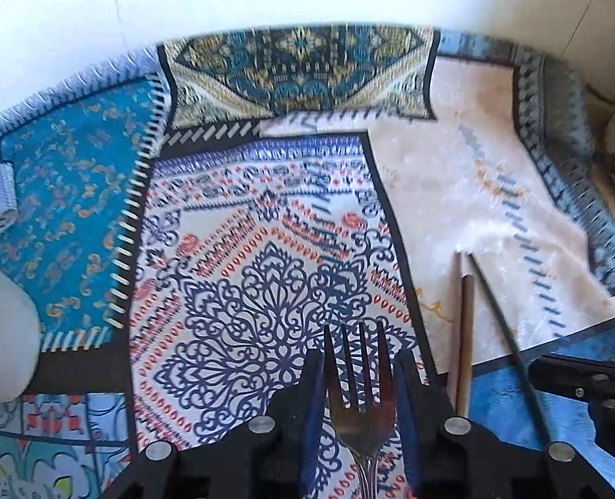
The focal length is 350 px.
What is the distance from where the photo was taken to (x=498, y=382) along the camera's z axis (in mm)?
170

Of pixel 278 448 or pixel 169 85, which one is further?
pixel 169 85

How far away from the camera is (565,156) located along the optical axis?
0.915 ft

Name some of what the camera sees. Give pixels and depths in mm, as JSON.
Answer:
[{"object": "metal fork", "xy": [363, 417], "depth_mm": 108}]

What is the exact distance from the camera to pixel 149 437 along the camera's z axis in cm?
15.4

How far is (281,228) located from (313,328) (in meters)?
0.069

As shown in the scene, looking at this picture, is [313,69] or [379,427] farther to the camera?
[313,69]

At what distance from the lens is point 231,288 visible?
200 millimetres

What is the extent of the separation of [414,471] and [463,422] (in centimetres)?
1.8

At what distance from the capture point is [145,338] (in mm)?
181

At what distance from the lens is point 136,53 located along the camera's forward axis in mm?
240

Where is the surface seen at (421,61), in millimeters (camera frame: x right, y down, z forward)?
(99, -179, 276)

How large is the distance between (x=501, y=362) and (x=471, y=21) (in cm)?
29.6

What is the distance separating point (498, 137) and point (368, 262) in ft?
0.662

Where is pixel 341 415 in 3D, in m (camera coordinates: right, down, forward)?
(0.011, 0.058, 0.110)

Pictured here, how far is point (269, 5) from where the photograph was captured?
0.778 feet

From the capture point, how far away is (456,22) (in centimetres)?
24.8

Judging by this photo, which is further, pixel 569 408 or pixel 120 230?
pixel 120 230
